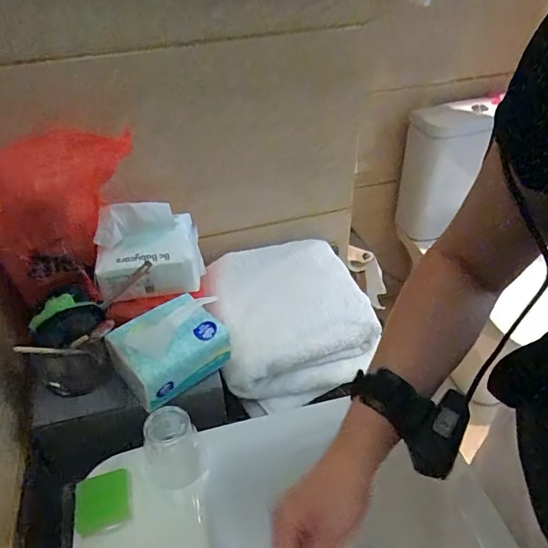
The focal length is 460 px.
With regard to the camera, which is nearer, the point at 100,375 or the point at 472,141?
the point at 100,375

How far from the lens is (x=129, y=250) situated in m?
0.581

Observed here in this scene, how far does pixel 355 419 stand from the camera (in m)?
0.384

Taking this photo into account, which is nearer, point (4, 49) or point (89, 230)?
point (4, 49)

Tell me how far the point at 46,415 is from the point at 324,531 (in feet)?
1.204

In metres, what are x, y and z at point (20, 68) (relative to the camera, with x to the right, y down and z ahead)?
(-0.303, -0.246, 0.545)

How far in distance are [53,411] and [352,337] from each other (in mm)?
409

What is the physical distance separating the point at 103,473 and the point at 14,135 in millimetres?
493

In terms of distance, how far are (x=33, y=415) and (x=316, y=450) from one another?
33.5 centimetres

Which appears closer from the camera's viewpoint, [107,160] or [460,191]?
[107,160]

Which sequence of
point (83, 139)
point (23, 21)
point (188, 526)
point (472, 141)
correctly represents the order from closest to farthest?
point (23, 21)
point (188, 526)
point (83, 139)
point (472, 141)

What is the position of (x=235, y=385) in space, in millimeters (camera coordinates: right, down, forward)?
(-53, 153, 625)

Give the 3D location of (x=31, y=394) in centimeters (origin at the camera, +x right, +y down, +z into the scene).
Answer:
(-28.3, 14.1, 53.2)

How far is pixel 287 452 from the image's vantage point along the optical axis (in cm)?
54.8

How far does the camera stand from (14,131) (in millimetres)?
662

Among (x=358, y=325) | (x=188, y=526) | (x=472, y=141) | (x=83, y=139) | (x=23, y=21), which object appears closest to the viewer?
(x=23, y=21)

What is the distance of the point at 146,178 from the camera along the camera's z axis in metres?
0.692

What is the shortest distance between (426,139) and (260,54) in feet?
2.422

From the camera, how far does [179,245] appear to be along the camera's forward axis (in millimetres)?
606

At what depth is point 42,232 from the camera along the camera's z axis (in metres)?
0.559

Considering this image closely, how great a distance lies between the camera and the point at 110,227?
0.566m

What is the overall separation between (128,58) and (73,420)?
0.448 meters

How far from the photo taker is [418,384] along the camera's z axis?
41.3 centimetres
